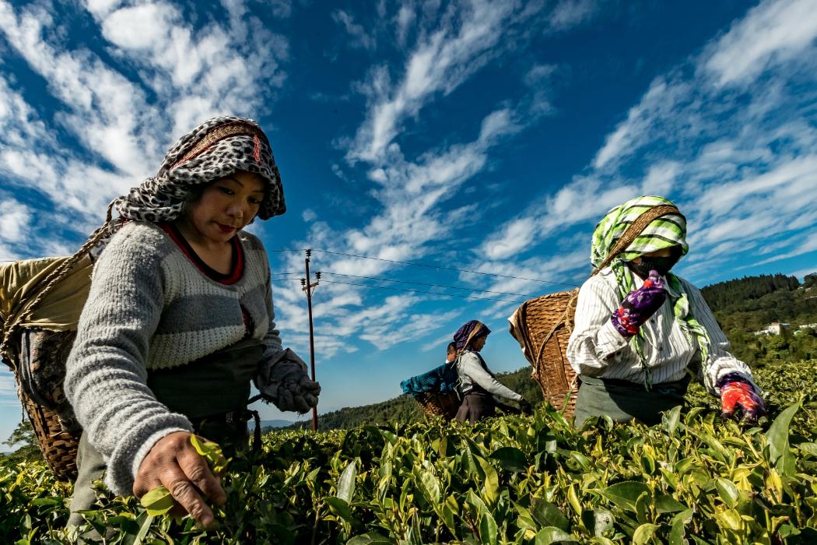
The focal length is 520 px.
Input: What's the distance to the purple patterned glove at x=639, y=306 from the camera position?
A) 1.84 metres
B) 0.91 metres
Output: A
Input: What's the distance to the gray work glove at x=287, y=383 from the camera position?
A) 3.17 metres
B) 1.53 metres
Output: B
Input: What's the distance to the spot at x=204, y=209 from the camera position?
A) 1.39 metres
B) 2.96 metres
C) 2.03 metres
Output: A
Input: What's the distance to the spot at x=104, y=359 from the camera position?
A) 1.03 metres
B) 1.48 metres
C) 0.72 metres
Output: A
